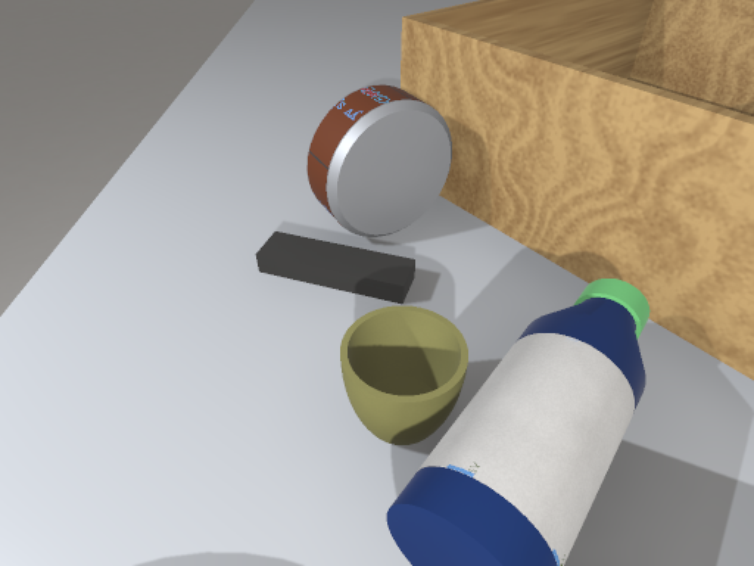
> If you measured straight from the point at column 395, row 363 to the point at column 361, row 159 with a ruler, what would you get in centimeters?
11
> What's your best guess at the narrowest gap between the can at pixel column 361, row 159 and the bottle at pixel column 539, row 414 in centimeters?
11
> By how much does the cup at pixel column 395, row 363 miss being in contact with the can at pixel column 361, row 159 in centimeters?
9
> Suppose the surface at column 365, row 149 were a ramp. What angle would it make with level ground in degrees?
90
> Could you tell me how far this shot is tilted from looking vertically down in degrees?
49
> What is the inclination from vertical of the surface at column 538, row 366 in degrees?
70
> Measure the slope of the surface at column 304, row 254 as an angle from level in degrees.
0
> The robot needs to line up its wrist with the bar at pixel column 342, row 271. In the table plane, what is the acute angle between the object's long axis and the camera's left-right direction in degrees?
19
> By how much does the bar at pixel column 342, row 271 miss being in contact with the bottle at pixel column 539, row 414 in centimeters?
7
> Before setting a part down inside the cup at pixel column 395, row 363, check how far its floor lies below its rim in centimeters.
4
